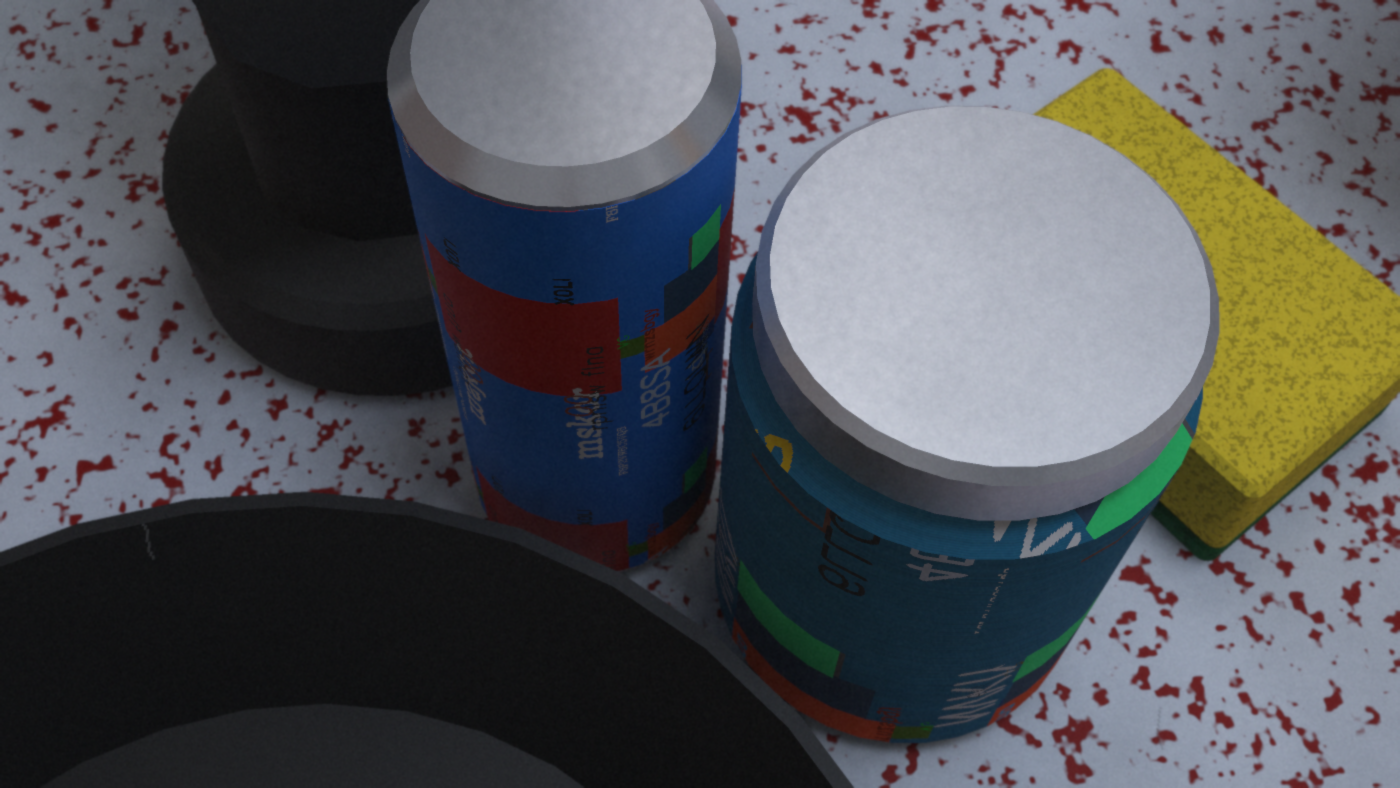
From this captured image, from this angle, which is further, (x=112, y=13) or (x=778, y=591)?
(x=112, y=13)

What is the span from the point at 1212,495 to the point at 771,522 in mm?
112

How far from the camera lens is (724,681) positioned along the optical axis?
268 millimetres

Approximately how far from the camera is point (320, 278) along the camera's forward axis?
320 millimetres

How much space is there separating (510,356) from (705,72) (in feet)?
0.195

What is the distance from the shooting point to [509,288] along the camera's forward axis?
23.2 cm

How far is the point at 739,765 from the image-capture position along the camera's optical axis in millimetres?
271

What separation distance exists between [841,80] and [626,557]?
0.504ft

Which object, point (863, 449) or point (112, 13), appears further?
point (112, 13)

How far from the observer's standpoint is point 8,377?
347 millimetres

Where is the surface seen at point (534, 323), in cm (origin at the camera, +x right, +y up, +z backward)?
(-2.6, 1.1, -23.9)

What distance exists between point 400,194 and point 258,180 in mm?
36

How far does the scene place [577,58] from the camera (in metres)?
0.221

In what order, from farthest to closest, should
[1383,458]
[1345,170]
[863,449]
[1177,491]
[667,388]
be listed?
[1345,170] → [1383,458] → [1177,491] → [667,388] → [863,449]

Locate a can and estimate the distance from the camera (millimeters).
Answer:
(578,252), 222 millimeters

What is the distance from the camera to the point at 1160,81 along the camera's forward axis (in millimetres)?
402

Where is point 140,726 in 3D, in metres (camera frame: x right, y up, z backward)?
(-0.111, -0.066, -0.299)

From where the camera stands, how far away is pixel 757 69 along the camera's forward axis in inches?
15.78
